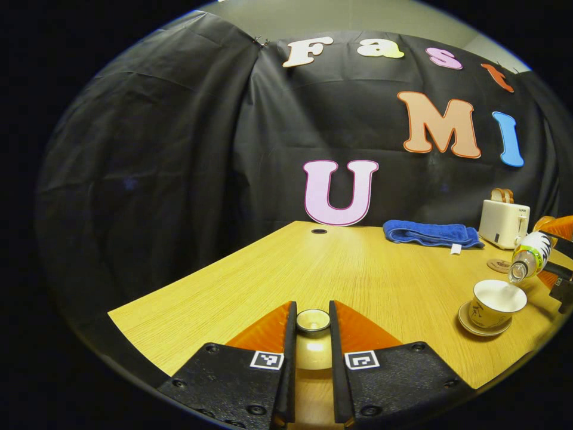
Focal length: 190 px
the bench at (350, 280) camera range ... 11.6 in
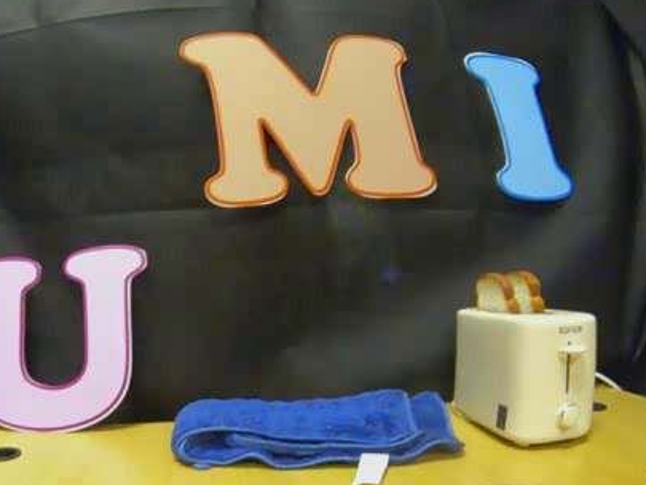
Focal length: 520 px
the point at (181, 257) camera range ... 26.9 in
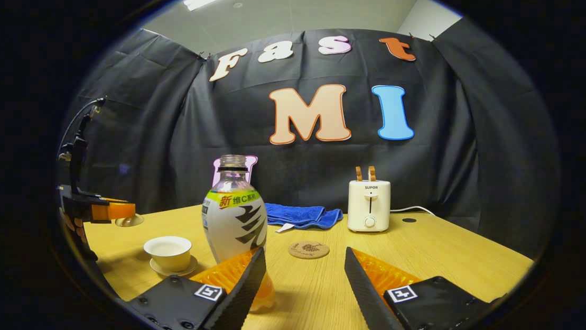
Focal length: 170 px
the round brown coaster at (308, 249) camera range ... 14.3 in
